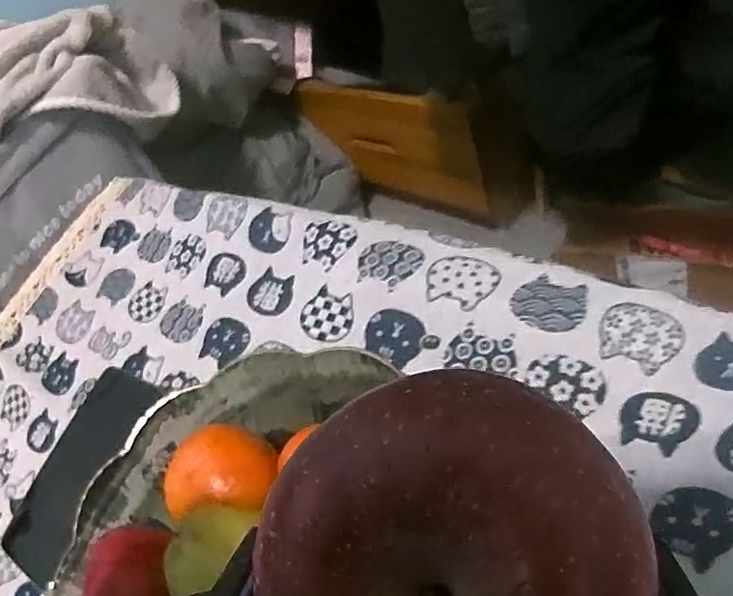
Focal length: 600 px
| the surface at (x=131, y=38) compared to the surface at (x=595, y=554), nearer | the surface at (x=595, y=554) |
| distance camera to the surface at (x=3, y=130) | 18.7in |
| distance camera to the dark red apple @ (x=457, y=587) | 2.8in |
